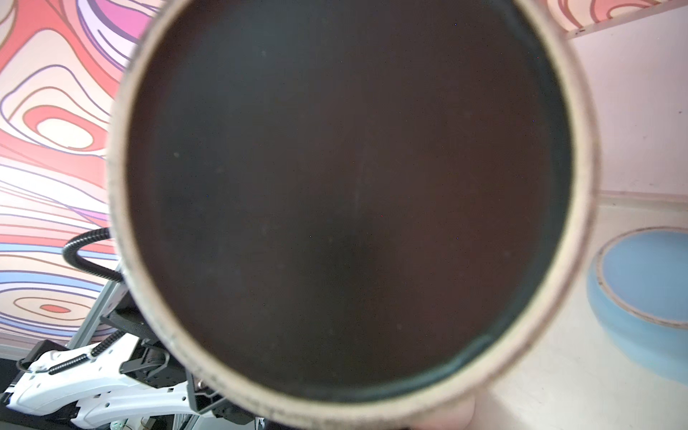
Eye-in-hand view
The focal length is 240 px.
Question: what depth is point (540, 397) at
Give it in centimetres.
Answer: About 22.4 cm from the camera.

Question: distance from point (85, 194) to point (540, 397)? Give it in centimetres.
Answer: It comes to 81.4 cm.

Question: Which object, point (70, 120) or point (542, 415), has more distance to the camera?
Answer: Point (70, 120), by depth.

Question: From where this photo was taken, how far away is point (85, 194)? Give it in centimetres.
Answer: I'd estimate 52.5 cm.

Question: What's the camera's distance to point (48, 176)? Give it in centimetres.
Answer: About 49.3 cm from the camera.

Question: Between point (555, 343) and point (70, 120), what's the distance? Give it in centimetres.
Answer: Roughly 84.0 cm in a straight line.

